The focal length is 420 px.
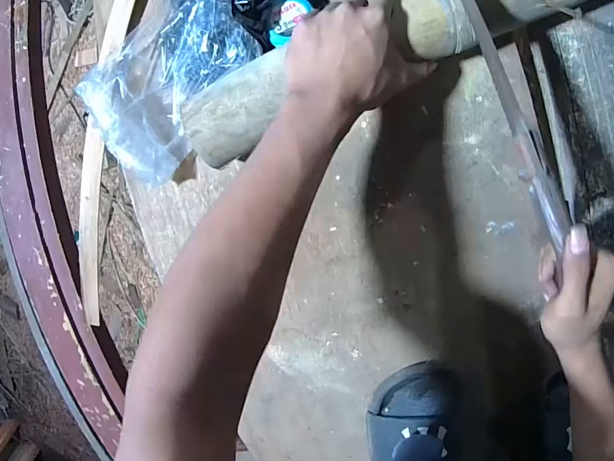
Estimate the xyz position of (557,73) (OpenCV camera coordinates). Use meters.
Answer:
(0.285, -0.179, 0.397)

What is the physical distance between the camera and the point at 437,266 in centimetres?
46.4

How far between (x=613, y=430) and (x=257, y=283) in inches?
12.83

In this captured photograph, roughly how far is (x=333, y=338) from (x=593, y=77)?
446mm

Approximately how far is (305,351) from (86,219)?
32.6 centimetres

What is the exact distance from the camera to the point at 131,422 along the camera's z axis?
0.222 m

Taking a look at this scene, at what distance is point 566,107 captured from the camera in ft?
1.315

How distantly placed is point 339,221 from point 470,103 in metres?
0.194

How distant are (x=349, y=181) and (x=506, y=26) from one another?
236 millimetres

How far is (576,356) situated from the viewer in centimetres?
29.2

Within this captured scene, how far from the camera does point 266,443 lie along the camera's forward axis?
0.546 m

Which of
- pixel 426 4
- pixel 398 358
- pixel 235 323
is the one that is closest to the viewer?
pixel 235 323

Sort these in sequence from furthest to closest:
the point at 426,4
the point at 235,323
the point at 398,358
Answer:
the point at 398,358 → the point at 426,4 → the point at 235,323

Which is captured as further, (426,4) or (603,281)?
(426,4)

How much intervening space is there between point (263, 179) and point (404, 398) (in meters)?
0.344

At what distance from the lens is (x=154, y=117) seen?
454mm

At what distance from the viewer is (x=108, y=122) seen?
423 mm

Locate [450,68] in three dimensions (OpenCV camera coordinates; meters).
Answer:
(0.149, -0.173, 0.404)

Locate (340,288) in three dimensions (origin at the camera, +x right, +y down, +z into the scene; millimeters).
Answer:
(37, 67, 482)

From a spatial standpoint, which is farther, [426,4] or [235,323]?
[426,4]

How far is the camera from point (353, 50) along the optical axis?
31.1 centimetres

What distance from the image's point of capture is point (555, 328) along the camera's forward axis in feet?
0.917
